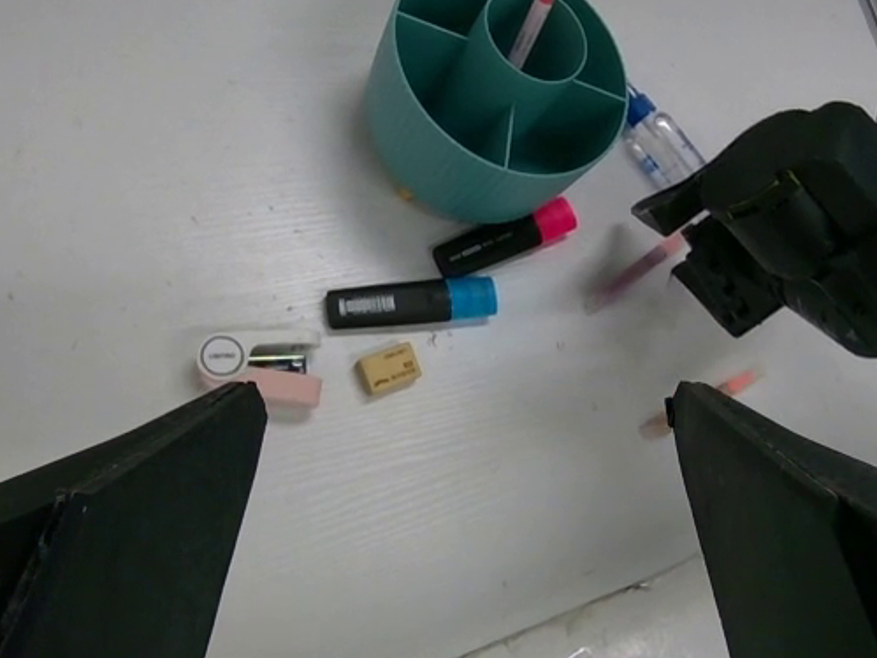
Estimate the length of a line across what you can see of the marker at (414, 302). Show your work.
Actual span ≈ 10.4 cm
Edges: (325, 310), (495, 296)
Span in pixels = √((495 - 325)² + (310 - 296)²) = 171 px
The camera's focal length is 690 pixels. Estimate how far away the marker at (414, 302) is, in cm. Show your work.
Distance from the camera = focal length × actual span / span in pixels = 690 × 10.4 / 171 = 42.0 cm
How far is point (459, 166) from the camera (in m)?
0.37
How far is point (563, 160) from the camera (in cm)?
44.8
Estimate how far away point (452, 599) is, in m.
0.39
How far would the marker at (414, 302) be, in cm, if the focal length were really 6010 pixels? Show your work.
Distance from the camera = focal length × actual span / span in pixels = 6010 × 10.4 / 171 = 365.5 cm
